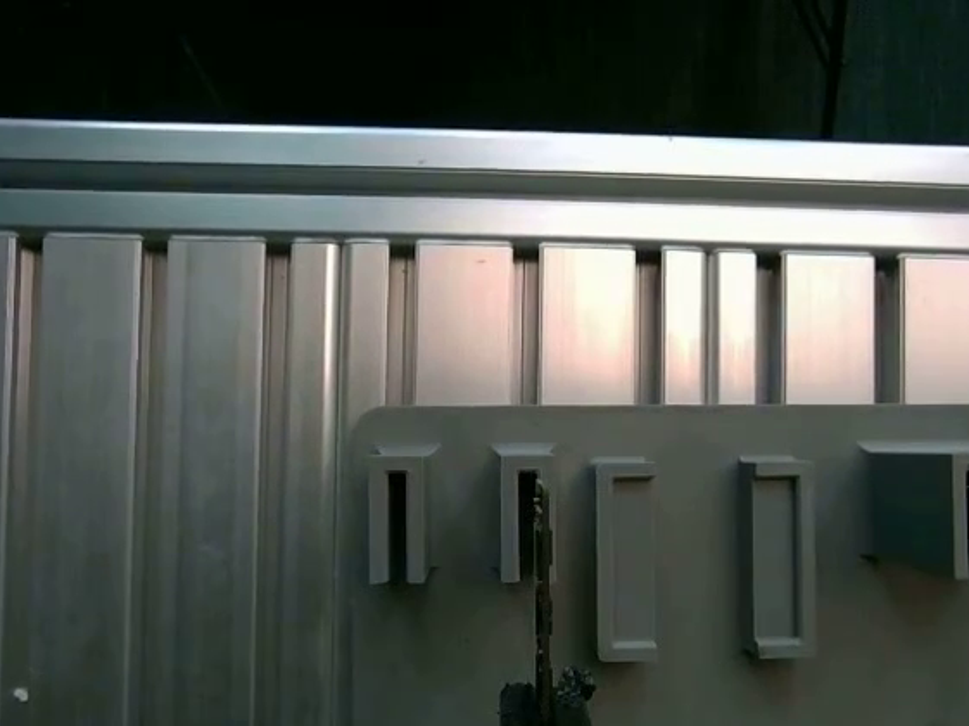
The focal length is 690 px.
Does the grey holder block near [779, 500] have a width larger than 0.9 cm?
yes
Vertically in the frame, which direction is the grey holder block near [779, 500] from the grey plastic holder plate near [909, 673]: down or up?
up
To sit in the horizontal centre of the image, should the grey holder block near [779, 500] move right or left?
left
